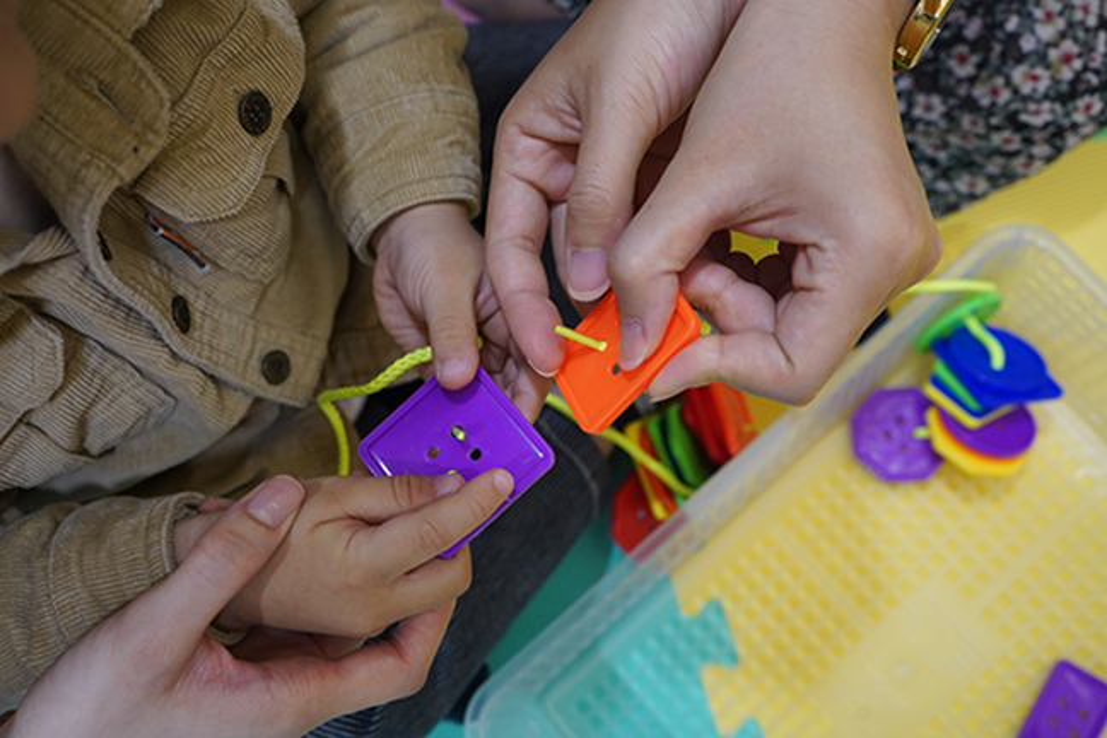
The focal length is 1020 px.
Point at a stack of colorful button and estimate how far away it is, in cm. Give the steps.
Pixel: (957, 402)
Endpoints: (872, 470), (1030, 345)
Size in pixels = √((1030 - 872)² + (470 - 345)²) = 201 px
Physical size ≈ 6.9 cm
Distance = focal length · physical size / size in pixels = 1020 · 6.9 / 201 = 35.0 cm
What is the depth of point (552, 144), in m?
0.249
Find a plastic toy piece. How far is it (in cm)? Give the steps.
Pixel: (458, 439)
Endpoints: (366, 436), (552, 450)
Size in pixels = √((552 - 366)² + (450 - 436)²) = 187 px
Physical size ≈ 4.4 cm
Distance = focal length · physical size / size in pixels = 1020 · 4.4 / 187 = 24.0 cm
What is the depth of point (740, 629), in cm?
34.5
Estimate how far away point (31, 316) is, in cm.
22.6
